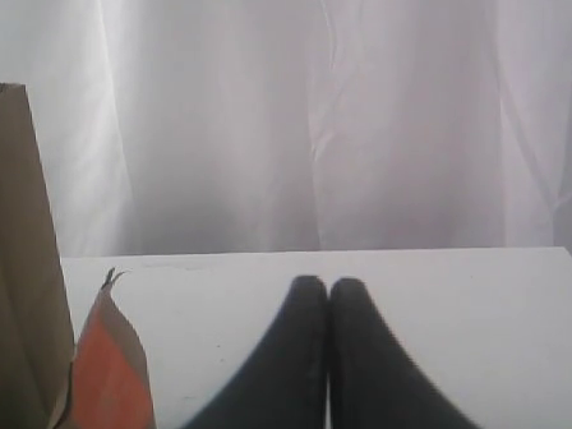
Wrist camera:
Operator: As seen in the photo, which lies farther from the camera: the spot at pixel (353, 37) or the spot at pixel (331, 345)?
Robot: The spot at pixel (353, 37)
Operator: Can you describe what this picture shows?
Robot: A dark gripper reaches over a white table with a brown object and a smaller orange-red and brown item at the left, in front of a pale hanging curtain.
Operator: depth check: the white curtain located at (365, 69) beyond the broad white tabletop located at (456, 310)? Reply YES or NO.
Robot: YES
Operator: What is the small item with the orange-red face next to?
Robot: It is next to a taller brown object at the left edge of the view.
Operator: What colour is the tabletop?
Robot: White
